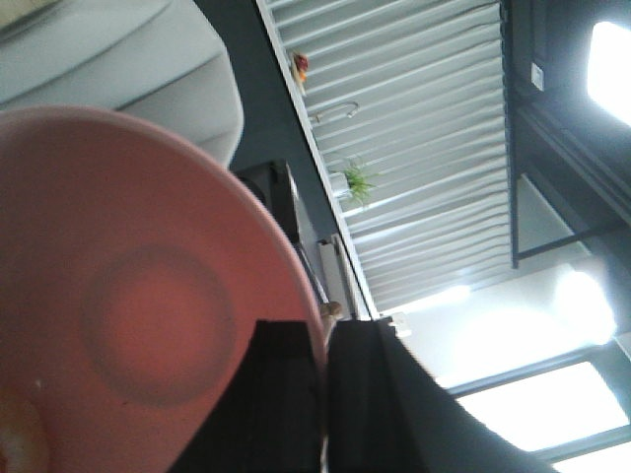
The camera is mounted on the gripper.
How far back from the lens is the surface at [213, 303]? I'd say 6.8in.
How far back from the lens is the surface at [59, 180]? I'd say 6.0in.
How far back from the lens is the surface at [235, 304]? I'd say 6.7in.
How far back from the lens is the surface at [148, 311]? I'd say 7.0in.
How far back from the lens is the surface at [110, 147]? I'd say 5.5in.
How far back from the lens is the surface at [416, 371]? I'd say 3.7in.
